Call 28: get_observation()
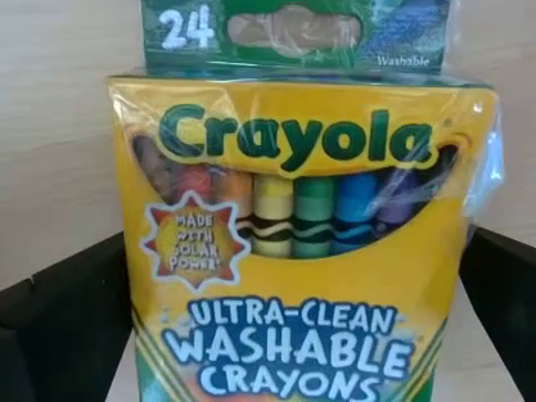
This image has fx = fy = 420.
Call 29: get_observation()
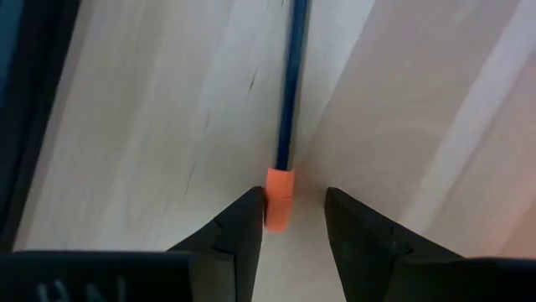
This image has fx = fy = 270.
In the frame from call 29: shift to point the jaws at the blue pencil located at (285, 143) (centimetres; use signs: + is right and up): (-0.5, +2.5)
